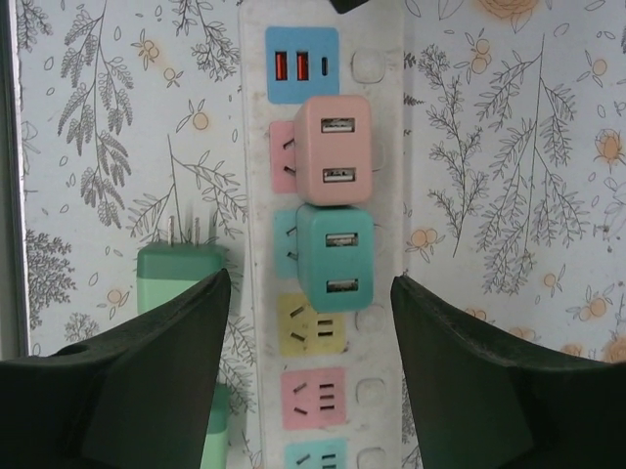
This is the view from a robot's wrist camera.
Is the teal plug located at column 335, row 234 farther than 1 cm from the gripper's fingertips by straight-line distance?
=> Yes.
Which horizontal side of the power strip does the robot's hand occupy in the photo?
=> Left.
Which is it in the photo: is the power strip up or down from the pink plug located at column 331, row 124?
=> Down.
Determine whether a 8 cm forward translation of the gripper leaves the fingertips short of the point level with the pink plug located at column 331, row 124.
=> No.
